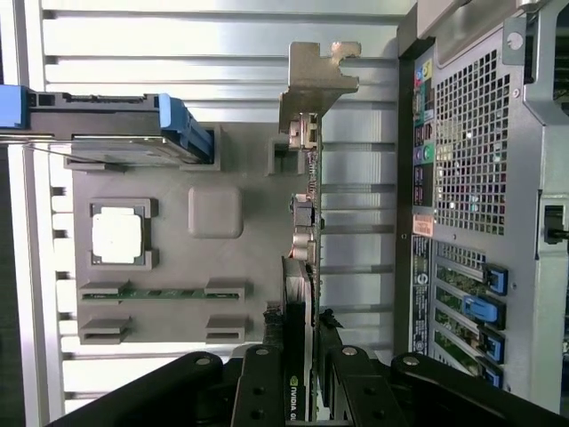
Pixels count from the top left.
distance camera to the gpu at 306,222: 6.0 inches.
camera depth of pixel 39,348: 13.2 inches.
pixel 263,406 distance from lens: 3.1 inches.
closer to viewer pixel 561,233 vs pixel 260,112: Pixel 561,233.
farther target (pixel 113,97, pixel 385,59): Pixel 385,59.
